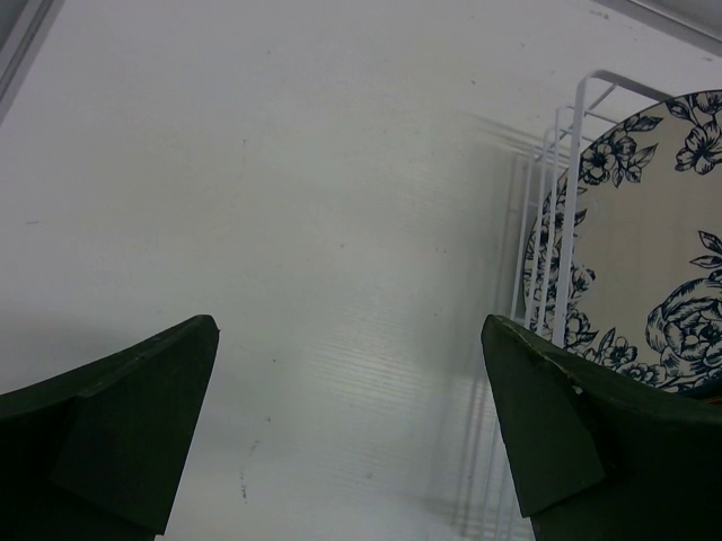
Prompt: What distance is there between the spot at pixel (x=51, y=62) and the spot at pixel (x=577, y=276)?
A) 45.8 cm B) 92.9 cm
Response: A) 45.8 cm

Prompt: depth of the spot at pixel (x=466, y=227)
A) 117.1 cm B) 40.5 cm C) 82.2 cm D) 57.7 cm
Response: B) 40.5 cm

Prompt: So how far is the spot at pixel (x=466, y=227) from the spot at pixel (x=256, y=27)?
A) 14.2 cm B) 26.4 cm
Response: B) 26.4 cm

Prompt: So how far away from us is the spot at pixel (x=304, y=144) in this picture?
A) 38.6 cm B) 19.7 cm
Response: A) 38.6 cm

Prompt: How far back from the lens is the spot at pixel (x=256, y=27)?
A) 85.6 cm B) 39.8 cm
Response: B) 39.8 cm

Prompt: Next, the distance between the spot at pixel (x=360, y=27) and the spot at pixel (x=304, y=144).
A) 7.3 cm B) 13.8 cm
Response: B) 13.8 cm

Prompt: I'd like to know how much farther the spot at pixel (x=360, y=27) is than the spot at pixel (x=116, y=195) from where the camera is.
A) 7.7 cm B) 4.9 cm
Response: A) 7.7 cm

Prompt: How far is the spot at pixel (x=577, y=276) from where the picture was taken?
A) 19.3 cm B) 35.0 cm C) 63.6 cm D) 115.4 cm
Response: B) 35.0 cm

